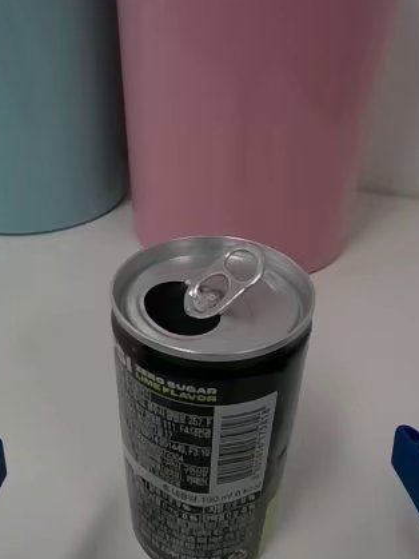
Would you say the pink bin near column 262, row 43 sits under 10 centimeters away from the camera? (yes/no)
No.
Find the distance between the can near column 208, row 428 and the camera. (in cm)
12.7 centimeters.
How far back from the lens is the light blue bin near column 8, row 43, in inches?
11.4 inches.
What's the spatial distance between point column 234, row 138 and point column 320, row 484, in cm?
17.0 centimeters.
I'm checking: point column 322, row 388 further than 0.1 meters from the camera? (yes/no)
Yes.
